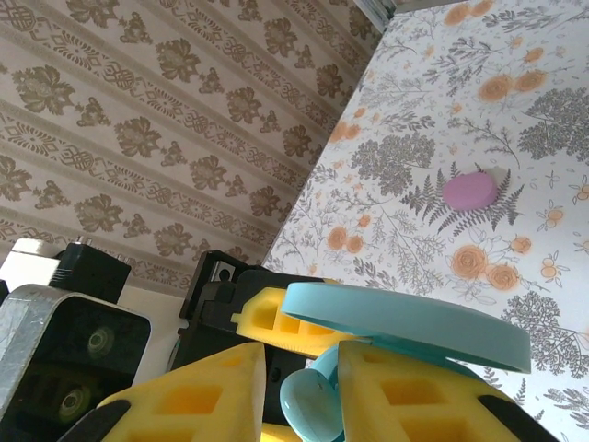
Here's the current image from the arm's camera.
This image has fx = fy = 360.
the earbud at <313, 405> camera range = 10 cm
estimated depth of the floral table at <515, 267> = 38 cm
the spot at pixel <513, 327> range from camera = 7 cm
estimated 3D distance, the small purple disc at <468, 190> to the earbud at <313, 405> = 39 cm
